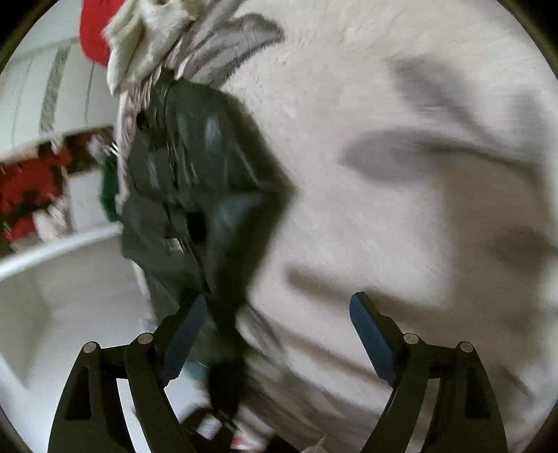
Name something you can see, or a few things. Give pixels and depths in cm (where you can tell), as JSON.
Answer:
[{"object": "blanket", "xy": [401, 139], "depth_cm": 8.7}, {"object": "red garment", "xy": [96, 31]}, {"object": "pale cloth", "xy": [147, 45]}, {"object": "jacket", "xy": [202, 195]}]

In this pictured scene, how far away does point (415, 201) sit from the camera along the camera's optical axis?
0.091 metres

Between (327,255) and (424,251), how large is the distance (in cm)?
6.2

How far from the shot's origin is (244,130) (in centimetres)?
15.3

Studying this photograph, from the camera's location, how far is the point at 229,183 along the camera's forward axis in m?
0.157

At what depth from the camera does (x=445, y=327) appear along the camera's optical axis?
88 millimetres

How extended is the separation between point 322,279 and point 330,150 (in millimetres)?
84

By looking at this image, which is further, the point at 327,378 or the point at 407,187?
the point at 327,378

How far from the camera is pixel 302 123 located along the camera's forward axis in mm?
123

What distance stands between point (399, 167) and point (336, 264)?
0.071 meters

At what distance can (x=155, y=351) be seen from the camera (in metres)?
0.063

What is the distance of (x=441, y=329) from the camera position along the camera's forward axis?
3.52 inches

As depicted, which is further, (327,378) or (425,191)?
(327,378)

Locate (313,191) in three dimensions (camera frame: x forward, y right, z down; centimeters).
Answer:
(13.2, 2.2, -2.7)

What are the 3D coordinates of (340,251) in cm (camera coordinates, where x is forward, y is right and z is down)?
(13.0, 3.8, 1.0)

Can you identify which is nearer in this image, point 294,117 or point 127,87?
point 294,117

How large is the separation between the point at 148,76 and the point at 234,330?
519 mm

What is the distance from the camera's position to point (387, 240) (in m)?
0.107
